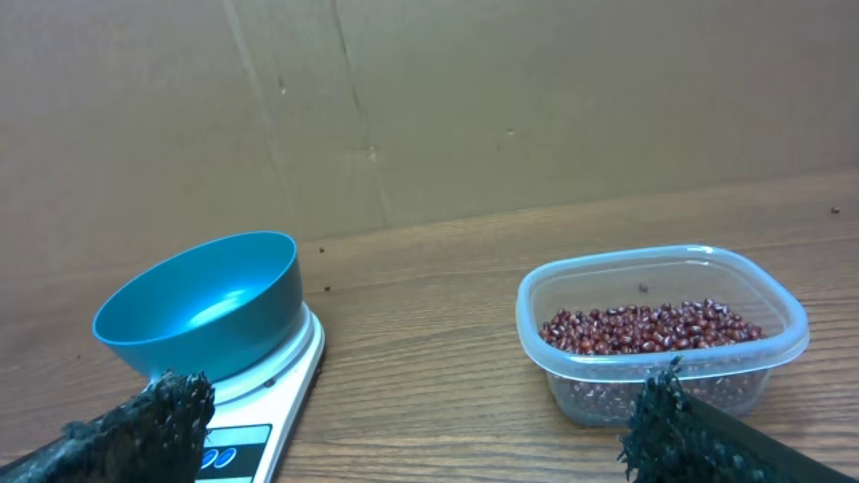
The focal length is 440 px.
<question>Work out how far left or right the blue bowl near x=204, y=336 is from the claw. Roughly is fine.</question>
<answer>16 centimeters to the left</answer>
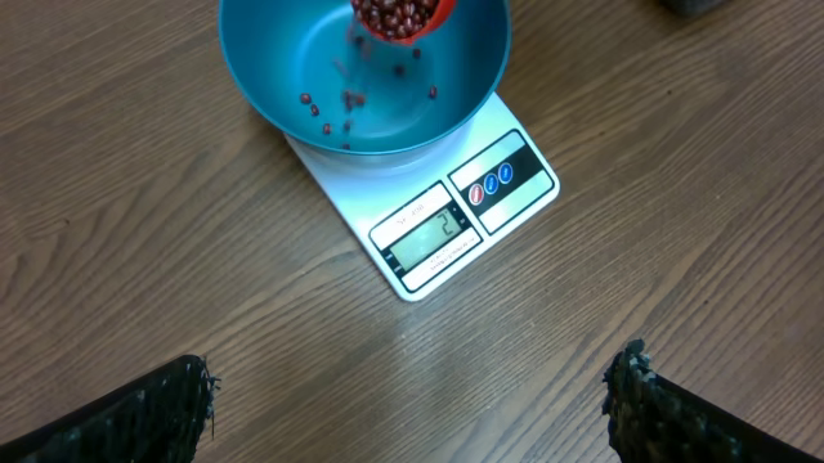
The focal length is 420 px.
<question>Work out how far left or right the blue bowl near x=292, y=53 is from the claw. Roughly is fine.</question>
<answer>8 centimeters to the left</answer>
